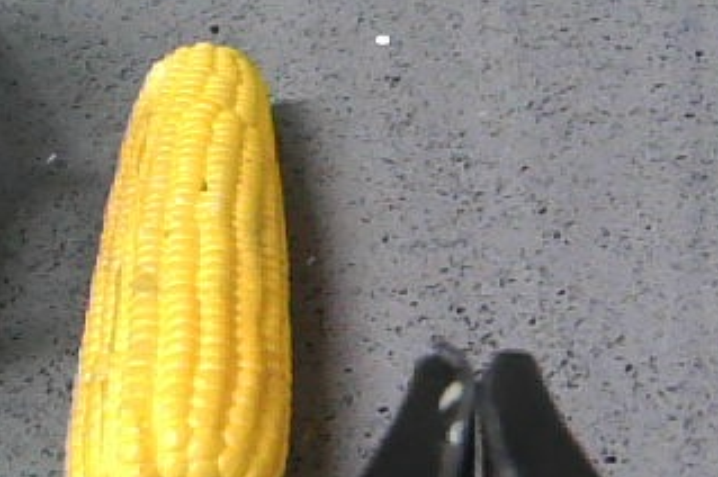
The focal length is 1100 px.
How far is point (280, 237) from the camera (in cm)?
30.1
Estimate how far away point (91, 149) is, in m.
0.38
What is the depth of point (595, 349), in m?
0.30
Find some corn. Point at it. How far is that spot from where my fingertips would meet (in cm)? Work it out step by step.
Where the fingertips would meet: at (478, 432), depth ≈ 11.7 cm
Corn: at (181, 388), depth ≈ 24.7 cm
Forward = object depth − fingertip depth = 24.7 − 11.7 = 13.0 cm
Right of the fingertips ≈ -6.6 cm
Down from the fingertips ≈ 2.5 cm
Total distance = √(forward² + right² + down²) = √(13.0² + (-6.6)² + 2.5²) = 14.8 cm
